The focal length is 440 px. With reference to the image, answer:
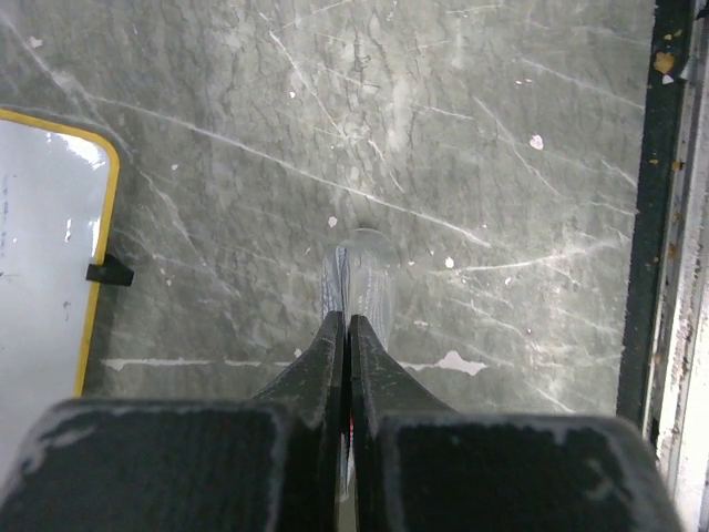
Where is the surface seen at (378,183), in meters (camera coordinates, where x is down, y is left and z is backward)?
(-0.064, -0.019, -0.327)

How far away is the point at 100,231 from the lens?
12.79 inches

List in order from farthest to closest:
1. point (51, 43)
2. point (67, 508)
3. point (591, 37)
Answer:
point (51, 43) → point (591, 37) → point (67, 508)

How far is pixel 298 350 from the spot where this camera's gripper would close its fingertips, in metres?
0.219

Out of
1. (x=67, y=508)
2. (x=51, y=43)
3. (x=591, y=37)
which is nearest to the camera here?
(x=67, y=508)

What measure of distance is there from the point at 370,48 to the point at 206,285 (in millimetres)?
221

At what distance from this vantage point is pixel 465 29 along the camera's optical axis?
30.2cm

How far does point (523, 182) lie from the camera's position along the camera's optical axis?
1.041ft

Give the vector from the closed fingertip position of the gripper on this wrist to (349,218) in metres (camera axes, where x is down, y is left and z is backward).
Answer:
(-0.057, 0.004, -0.184)

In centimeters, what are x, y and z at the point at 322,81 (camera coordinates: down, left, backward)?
(-13.7, 2.2, -31.7)

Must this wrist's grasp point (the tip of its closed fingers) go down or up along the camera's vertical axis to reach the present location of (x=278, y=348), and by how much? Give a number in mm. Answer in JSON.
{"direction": "down", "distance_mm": 47}

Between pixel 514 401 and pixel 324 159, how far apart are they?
24.5cm

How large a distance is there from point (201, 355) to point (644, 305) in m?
0.357

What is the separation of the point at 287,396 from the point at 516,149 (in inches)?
11.39

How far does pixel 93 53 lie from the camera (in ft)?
1.076

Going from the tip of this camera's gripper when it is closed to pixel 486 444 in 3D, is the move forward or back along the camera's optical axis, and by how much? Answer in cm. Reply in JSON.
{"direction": "back", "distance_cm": 11.7}

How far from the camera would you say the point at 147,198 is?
345 mm

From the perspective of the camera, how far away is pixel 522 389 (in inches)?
13.65

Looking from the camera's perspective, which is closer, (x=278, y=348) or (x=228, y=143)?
(x=228, y=143)

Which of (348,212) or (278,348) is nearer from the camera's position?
(348,212)

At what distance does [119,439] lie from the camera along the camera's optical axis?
32mm

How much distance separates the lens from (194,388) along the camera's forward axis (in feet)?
1.221

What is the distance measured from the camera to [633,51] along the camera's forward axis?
29.5cm

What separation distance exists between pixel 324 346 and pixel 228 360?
27.8cm

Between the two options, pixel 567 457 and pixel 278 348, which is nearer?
pixel 567 457

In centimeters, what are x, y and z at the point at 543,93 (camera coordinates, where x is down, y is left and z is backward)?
(-12.4, -13.5, -30.5)

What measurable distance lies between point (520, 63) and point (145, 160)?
0.949 ft
